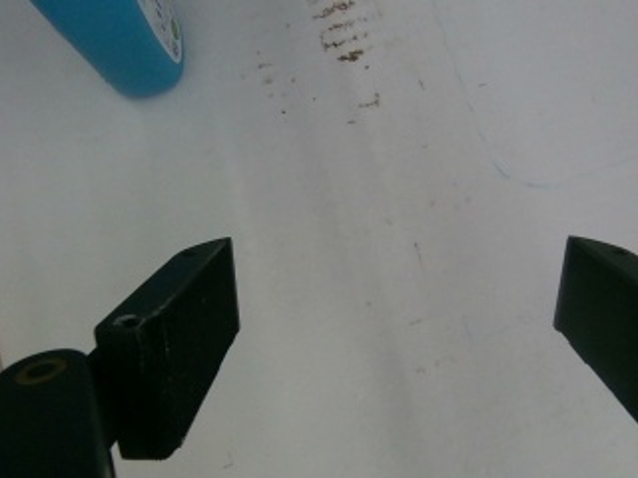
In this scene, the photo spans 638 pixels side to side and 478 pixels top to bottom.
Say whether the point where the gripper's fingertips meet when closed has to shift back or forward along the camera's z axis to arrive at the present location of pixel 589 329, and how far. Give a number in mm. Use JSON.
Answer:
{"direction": "back", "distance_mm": 28}

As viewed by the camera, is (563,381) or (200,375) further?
(563,381)

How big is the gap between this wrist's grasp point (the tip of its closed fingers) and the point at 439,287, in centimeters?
14.7

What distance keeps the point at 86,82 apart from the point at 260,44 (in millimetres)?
105

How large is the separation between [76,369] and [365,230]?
0.199 m

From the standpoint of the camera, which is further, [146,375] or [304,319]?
[304,319]

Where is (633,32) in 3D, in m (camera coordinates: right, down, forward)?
(0.209, -0.138, 0.269)

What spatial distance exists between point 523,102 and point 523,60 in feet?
0.094

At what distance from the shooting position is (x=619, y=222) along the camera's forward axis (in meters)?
0.251

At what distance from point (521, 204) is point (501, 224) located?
0.060ft

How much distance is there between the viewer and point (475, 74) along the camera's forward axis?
266 millimetres

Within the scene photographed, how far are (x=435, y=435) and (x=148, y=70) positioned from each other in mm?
254

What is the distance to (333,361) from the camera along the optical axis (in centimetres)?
24.4

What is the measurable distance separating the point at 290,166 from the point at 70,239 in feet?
0.429

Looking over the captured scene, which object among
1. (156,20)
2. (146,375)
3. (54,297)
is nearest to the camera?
(146,375)

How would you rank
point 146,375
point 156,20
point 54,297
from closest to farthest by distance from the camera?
point 146,375
point 156,20
point 54,297

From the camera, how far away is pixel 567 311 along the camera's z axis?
0.296 ft

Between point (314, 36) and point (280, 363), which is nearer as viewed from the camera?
point (280, 363)

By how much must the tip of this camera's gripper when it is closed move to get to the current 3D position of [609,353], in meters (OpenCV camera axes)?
(0.036, 0.013, -0.033)

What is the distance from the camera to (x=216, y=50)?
271 millimetres

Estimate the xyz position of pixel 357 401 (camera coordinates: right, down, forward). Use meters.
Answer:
(0.022, 0.091, 0.240)

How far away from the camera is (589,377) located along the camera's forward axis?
0.238m

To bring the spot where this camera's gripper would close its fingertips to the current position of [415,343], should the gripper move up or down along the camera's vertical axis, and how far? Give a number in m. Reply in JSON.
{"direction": "down", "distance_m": 0.051}

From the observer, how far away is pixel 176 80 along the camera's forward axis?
0.859ft

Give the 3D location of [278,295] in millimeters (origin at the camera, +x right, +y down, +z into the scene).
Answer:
(-23, 32, 249)

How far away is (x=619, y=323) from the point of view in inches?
2.93

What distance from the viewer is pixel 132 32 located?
0.211 meters
